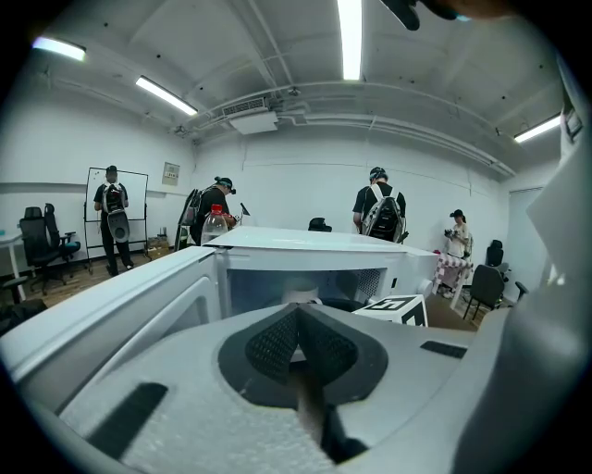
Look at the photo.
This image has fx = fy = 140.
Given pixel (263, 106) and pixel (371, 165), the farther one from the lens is pixel (371, 165).
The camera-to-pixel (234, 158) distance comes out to 275 centimeters.
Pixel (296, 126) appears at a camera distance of 238 centimeters.
